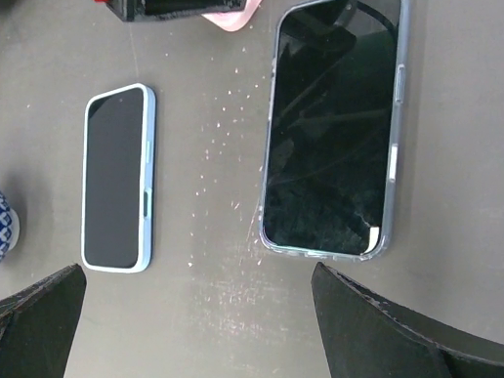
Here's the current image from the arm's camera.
> How far should I advance the hand so its fingertips are level with the pink case @ (x=231, y=21)? Roughly is fine.
Approximately 19 cm
> Is my end effector aligned on the pink case @ (x=231, y=21) inside 4.7 cm? Write 1 for yes and 0 for no.
1
